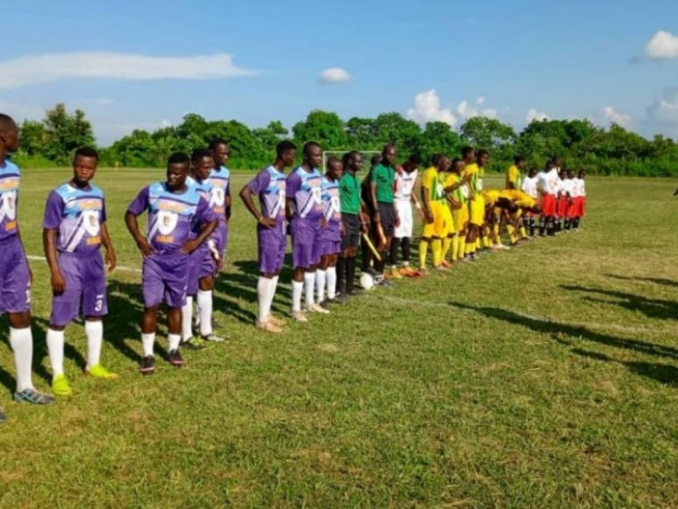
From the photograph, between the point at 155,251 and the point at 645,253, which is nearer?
the point at 155,251

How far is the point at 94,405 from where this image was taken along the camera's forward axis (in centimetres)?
533

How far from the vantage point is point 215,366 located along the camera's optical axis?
20.8ft

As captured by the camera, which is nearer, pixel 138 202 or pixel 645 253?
pixel 138 202

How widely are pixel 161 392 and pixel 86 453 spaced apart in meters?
1.21

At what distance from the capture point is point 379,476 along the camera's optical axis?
13.6 ft

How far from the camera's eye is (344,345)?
7.05 meters

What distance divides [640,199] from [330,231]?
2958 centimetres

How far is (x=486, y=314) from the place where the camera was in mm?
8485

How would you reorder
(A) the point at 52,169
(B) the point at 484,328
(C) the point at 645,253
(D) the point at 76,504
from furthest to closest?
(A) the point at 52,169, (C) the point at 645,253, (B) the point at 484,328, (D) the point at 76,504

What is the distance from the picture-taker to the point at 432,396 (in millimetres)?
5523

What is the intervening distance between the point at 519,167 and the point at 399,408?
1206 cm

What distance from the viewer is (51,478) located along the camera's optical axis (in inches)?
161

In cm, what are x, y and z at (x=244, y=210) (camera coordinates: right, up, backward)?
(-345, 161, -2430)

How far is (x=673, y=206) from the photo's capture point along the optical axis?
28515 millimetres

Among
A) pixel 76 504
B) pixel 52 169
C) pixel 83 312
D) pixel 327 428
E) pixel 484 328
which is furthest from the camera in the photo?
pixel 52 169

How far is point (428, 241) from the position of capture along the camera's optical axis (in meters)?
12.0

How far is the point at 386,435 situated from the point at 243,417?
1126 mm

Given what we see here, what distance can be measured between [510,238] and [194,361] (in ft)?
36.7

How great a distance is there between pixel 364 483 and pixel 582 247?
12.8 meters

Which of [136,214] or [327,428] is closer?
[327,428]

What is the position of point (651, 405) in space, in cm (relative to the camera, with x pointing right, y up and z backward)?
(253, -122, -536)

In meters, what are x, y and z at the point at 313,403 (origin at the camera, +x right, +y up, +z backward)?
(-0.20, -1.20, -5.37)
